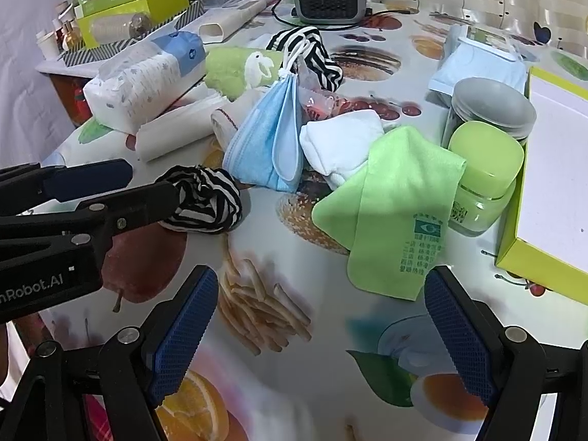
**Question:** Is the green cloth at (390,215) too wide to go between the gripper's fingers at their full opening of 10 centimeters? Return a boolean.
**Answer:** False

**Question:** hey, in this photo is the black-and-white striped cloth at (208,194) on the left or right side of the green cloth at (390,215)?
**Answer:** left

**Question:** For a robot that picked up the green jar, which way would it carry it to reach the light blue cloth at (264,155), left or right in the frame?
**Answer:** left

